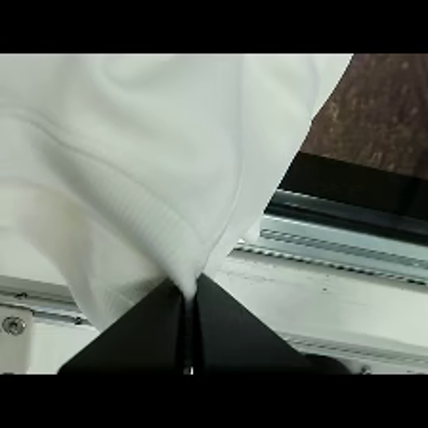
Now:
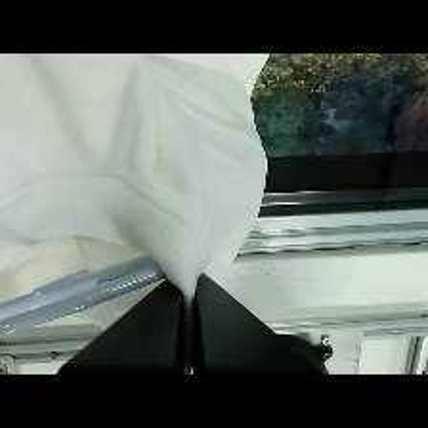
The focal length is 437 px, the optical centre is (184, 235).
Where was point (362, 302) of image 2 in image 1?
[410, 341]
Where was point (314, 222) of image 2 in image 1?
[391, 248]
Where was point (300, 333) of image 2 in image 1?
[341, 358]
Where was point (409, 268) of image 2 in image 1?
out of view
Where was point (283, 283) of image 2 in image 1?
[338, 303]
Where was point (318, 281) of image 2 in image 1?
[373, 309]
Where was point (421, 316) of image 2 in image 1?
out of view
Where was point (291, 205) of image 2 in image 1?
[374, 224]
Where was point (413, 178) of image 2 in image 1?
out of view
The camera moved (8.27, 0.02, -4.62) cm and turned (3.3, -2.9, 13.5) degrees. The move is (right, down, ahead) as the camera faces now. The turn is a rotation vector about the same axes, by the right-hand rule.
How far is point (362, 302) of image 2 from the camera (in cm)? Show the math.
Match in image 1: (410, 341)
Lens distortion: small
With the camera's turn undone = (410, 341) rotated by (-3.3, 2.9, -13.5) degrees = (464, 310)
Disparity in x = 464 - 362 = 102 px
Pixels from centre = 464 - 184 = 280 px
Depth = (focal length * move right - pixels from centre * move ahead) / disparity = (437 * 8.27 - 280 * (-4.62)) / 102 = (3613.99 - (-1293.6)) / 102 = 4907.59 / 102 = 48.1 cm
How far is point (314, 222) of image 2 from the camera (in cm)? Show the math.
Match in image 1: (391, 248)
Lens distortion: small
With the camera's turn undone = (391, 248) rotated by (-3.3, 2.9, -13.5) degrees = (419, 221)
Disparity in x = 419 - 314 = 105 px
Pixels from centre = 419 - 184 = 235 px
Depth = (focal length * move right - pixels from centre * move ahead) / disparity = (437 * 8.27 - 235 * (-4.62)) / 105 = (3613.99 - (-1085.7)) / 105 = 4699.69 / 105 = 44.8 cm
